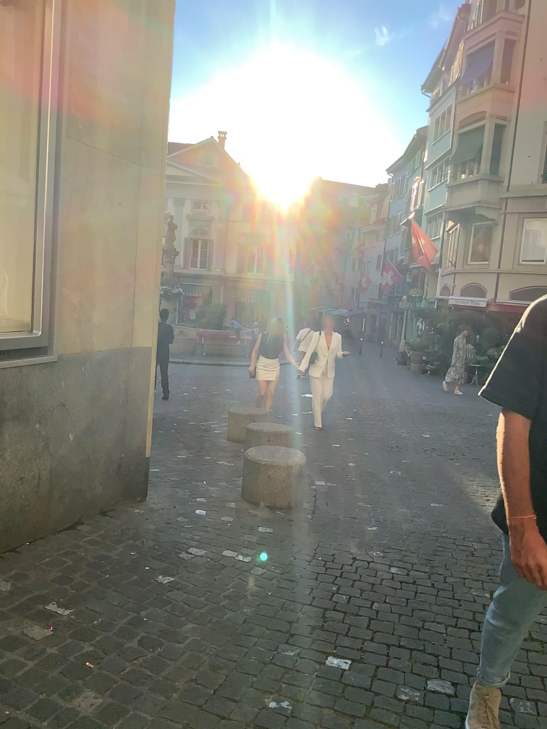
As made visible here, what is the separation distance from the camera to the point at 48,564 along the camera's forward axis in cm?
303

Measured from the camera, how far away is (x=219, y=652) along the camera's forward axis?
8.07ft

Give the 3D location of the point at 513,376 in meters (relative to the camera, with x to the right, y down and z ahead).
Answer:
(0.67, 0.05, 1.70)

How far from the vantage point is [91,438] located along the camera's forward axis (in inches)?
150

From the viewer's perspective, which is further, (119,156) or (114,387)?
(114,387)

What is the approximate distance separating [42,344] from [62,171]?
0.95 meters

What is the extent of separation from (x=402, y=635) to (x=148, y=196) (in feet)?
10.0

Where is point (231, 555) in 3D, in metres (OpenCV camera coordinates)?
(-0.24, 1.13, 3.46)

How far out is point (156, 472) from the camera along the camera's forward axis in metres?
4.84

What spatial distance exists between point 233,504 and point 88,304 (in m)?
1.75

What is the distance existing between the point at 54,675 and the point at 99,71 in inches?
121

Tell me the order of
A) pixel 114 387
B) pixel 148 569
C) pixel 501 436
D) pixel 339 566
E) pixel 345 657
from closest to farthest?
pixel 501 436
pixel 345 657
pixel 148 569
pixel 339 566
pixel 114 387

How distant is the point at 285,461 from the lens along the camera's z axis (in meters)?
4.61

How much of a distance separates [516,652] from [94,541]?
2.19 meters

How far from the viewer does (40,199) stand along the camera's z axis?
10.8ft

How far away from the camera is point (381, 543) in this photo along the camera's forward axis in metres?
3.90

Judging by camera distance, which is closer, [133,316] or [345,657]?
[345,657]

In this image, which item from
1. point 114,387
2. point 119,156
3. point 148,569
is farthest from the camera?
point 114,387

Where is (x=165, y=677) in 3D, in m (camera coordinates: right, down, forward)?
(-0.40, 1.19, 2.24)

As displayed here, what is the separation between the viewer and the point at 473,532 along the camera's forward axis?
423 centimetres

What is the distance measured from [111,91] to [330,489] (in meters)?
3.32

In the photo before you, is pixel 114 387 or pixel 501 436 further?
pixel 114 387

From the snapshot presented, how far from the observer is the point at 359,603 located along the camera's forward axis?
303 cm
